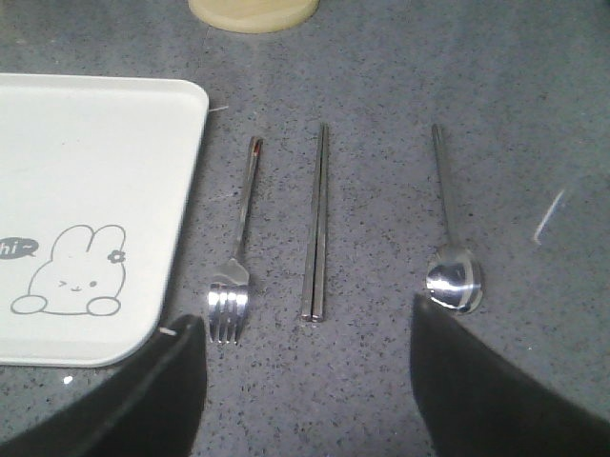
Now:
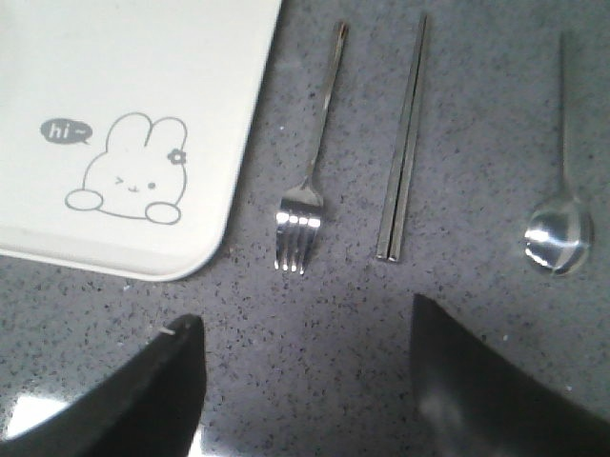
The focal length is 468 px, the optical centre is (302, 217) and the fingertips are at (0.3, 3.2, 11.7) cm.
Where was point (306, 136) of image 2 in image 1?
[233, 226]
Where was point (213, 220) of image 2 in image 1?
[149, 306]
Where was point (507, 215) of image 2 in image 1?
[410, 269]
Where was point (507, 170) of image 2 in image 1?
[405, 233]
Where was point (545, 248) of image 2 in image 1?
[447, 292]
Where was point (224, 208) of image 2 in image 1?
[159, 294]
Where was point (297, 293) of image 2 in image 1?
[233, 361]
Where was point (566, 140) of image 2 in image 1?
[448, 204]
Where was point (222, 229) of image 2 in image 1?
[158, 313]
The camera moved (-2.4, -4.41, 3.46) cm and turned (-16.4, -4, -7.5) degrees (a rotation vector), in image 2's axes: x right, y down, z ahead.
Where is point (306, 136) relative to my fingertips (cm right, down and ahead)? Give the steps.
Match in image 1: (233, 226)
Lens distortion: small
With the camera's turn undone = (233, 226) rotated by (16.4, 4, 7.5) degrees = (273, 82)
Shift in y = 82 - 136 = -54 px
Pixels from centre = 82 - 217 = -135 px
Depth = (focal length * move down - pixels from centre * move ahead) / shift = (468 * (-4.41) - (-135) * 3.46) / (-54) = (-2063.88 - (-467.1)) / (-54) = -1596.78 / (-54) = 29.6 cm
Right of the camera = (x - centre x) * depth / focal length = (306 - 302) * 29.6 / 468 = 0.3 cm
Down from the camera = (y - centre y) * depth / focal length = (136 - 217) * 29.6 / 468 = -5.1 cm
Offset = (right, down, depth) - fingertips = (0.3, -5.1, 29.6) - (0.3, 3.2, 11.7) = (0.0, -8.3, 17.9) cm
Would the fingertips close on that exact spot? no
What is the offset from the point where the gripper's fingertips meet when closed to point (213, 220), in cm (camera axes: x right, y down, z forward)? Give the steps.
Match in image 1: (149, 306)
Lens distortion: small
With the camera's turn undone = (149, 306) rotated by (16.4, 4, 7.5) degrees = (184, 153)
Shift in y = 153 - 220 = -67 px
Pixels from centre = 153 - 217 = -64 px
Depth = (focal length * move down - pixels from centre * move ahead) / shift = (468 * (-4.41) - (-64) * 3.46) / (-67) = (-2063.88 - (-221.44)) / (-67) = -1842.44 / (-67) = 27.5 cm
Right of the camera = (x - centre x) * depth / focal length = (213 - 302) * 27.5 / 468 = -5.2 cm
Down from the camera = (y - centre y) * depth / focal length = (220 - 217) * 27.5 / 468 = 0.2 cm
Offset = (right, down, depth) - fingertips = (-5.2, 0.2, 27.5) - (0.3, 3.2, 11.7) = (-5.5, -3.0, 15.8) cm
Would the fingertips close on that exact spot? no
